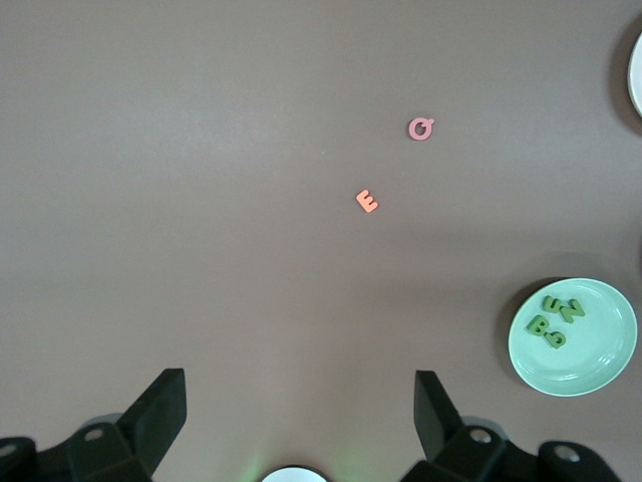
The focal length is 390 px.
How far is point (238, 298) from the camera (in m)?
0.636
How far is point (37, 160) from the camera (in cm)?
60.5
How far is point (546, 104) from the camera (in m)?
0.569
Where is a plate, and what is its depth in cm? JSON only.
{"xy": [569, 356], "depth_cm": 63.3}
